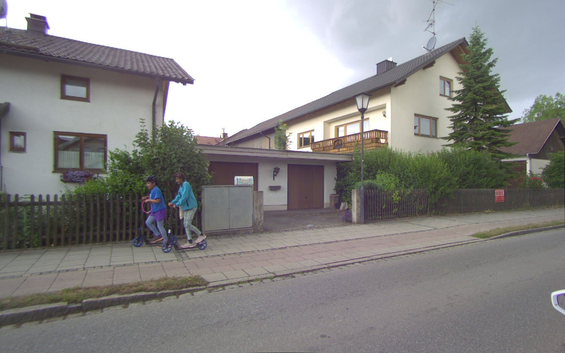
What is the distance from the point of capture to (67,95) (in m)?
9.44

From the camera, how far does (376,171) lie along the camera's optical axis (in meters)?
13.6

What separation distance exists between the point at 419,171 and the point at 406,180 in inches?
26.7

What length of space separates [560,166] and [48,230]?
27.0 m

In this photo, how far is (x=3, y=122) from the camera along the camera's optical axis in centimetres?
863

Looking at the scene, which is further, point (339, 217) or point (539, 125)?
point (539, 125)

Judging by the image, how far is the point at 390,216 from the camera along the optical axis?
1061 centimetres

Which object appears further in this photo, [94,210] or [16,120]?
[16,120]

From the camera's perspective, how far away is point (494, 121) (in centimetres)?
1546

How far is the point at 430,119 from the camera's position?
19.7 m

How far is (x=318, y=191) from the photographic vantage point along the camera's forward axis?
16041 millimetres

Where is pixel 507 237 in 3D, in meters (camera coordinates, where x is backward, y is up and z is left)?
(-7.73, -1.51, -5.95)

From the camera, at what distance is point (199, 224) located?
5.90 m

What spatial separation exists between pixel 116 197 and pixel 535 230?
11669mm

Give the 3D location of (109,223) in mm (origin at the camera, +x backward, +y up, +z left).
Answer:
(-6275, -930, 3804)

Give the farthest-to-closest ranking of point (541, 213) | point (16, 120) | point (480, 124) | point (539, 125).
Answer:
1. point (539, 125)
2. point (480, 124)
3. point (541, 213)
4. point (16, 120)

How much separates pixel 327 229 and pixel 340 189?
26.8 feet

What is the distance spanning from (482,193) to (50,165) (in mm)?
17357

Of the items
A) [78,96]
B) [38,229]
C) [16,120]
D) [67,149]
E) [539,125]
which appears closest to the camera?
[38,229]

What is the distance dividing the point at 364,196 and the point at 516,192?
10769 mm

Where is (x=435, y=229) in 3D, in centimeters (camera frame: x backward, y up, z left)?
(-866, -147, -452)

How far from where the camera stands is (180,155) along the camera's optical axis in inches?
279
